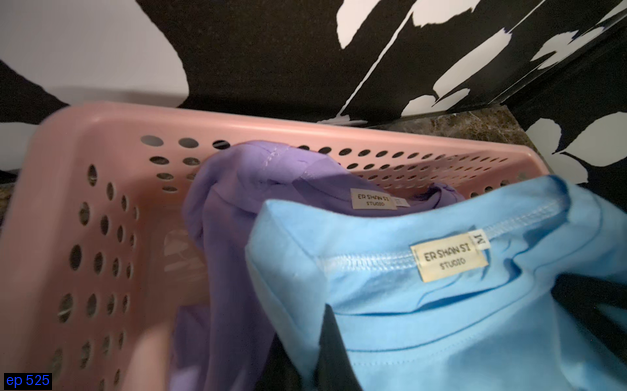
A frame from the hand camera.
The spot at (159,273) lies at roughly 5.3 in from the camera.
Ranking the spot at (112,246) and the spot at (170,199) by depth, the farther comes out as the spot at (170,199).
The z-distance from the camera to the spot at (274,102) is 7.4 in.
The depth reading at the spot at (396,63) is 8.2 in.
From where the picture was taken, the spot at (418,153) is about 6.5 in away.
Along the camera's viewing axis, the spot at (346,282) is 4.0 in out.
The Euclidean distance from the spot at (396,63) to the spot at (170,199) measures 8.7 in.
